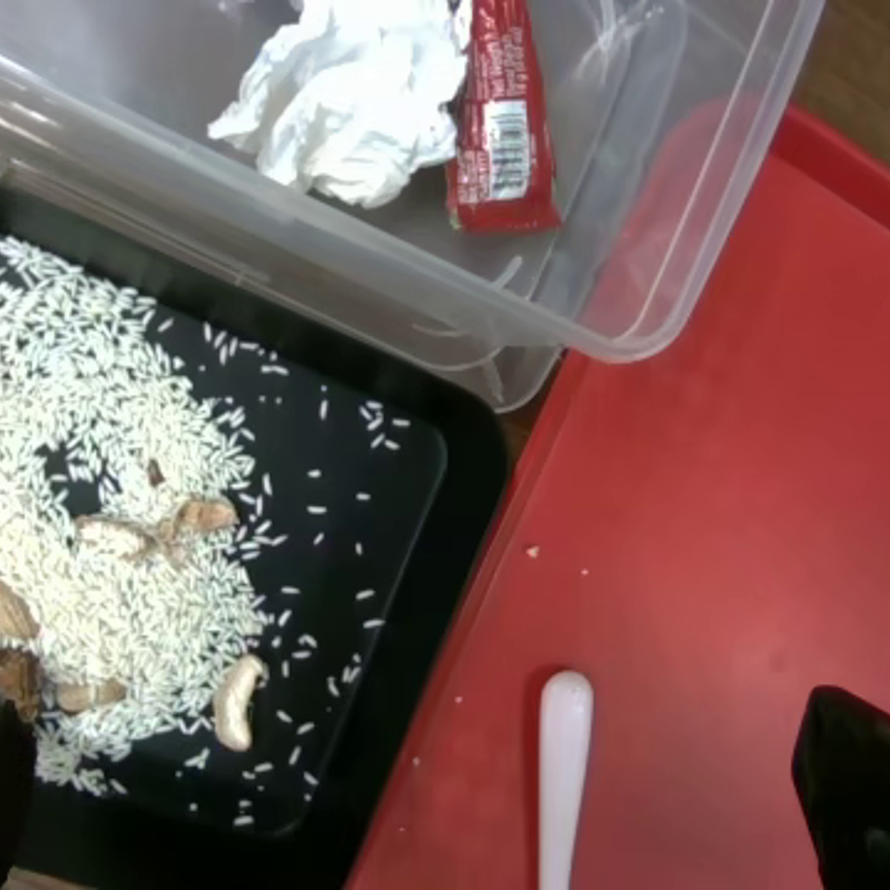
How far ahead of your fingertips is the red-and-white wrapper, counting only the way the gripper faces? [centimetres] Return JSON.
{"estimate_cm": 22.4}

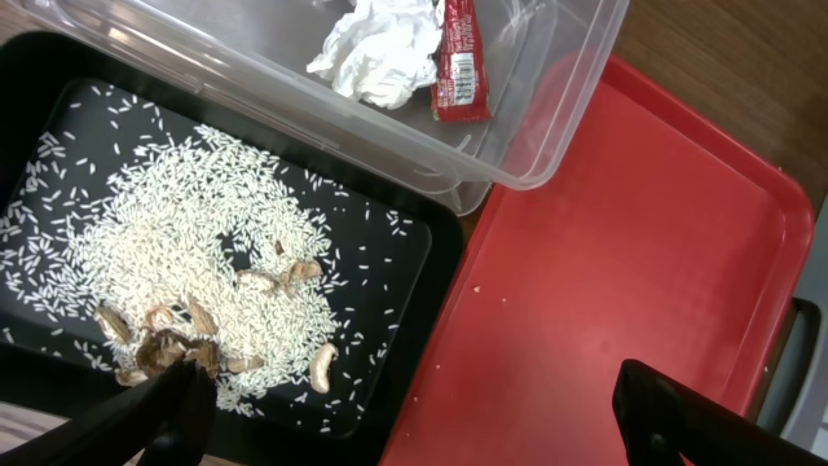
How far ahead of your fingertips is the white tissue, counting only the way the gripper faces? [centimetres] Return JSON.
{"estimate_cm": 21.1}

